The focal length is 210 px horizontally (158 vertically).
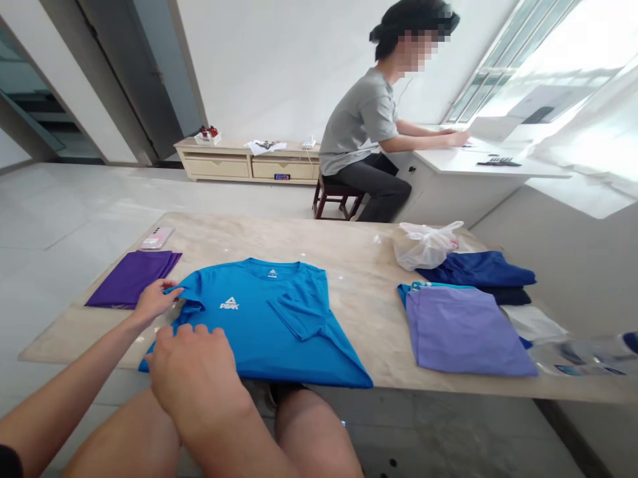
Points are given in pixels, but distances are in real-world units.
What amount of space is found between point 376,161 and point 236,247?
1159 mm

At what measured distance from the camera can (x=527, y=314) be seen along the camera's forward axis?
650 mm

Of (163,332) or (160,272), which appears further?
(160,272)

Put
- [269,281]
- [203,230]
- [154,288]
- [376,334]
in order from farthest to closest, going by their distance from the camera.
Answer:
[203,230] > [269,281] > [376,334] > [154,288]

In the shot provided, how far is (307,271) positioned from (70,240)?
182.0cm

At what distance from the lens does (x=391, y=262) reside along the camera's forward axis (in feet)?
2.469

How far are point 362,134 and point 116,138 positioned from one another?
244.3cm

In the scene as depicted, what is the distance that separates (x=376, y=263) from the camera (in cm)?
74.1

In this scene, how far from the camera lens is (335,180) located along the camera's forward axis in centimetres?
121.4

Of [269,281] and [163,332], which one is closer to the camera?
[163,332]

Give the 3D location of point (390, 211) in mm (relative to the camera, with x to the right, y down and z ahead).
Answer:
(351, -182, 1121)

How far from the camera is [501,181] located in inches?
39.08

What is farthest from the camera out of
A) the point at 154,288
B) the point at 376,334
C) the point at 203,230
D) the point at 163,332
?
the point at 203,230

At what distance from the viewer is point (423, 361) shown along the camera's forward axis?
1.636 ft

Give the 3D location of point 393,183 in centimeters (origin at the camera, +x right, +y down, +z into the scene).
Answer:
(35.0, -35.4, 107.2)

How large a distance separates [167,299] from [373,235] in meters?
0.752

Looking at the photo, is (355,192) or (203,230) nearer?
(203,230)

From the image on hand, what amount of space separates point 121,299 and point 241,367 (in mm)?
401

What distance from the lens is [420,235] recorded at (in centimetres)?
69.2

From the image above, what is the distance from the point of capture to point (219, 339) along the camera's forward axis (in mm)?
253

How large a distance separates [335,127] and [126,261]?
1.166 m

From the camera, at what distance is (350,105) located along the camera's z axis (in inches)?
37.26

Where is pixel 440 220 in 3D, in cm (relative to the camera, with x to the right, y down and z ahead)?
(59.6, -12.0, 115.6)
